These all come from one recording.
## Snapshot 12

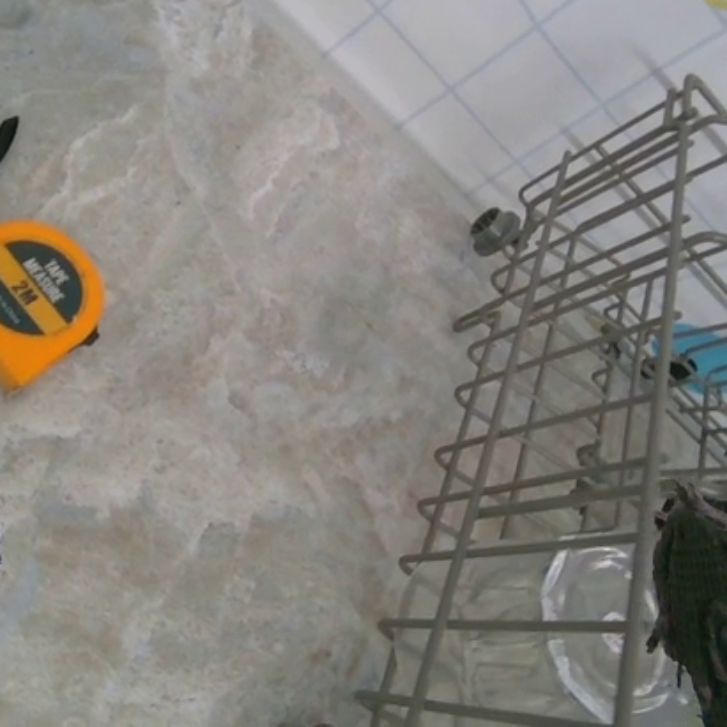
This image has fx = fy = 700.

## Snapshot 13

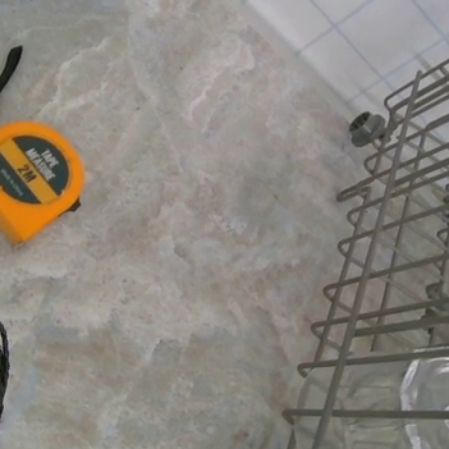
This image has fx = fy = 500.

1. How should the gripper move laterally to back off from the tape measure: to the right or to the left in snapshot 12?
Right.
